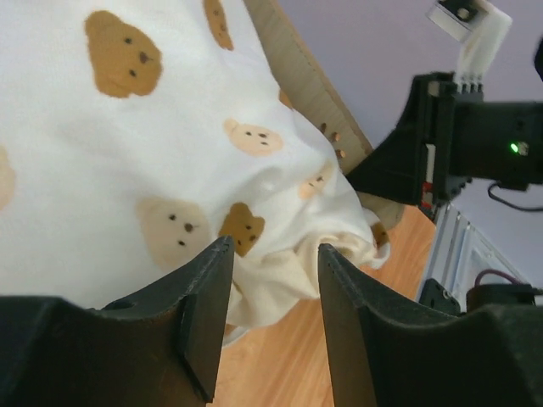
I'd like the distance from the camera to the spot at (137,270). Answer in mm. Number only. Answer: 158
How far into the scene is the spot at (399,68), counting from the camera in mm? Number only. Answer: 558
Need the closer of the spot at (333,75) and the spot at (12,110) to the camera. Answer: spot at (12,110)
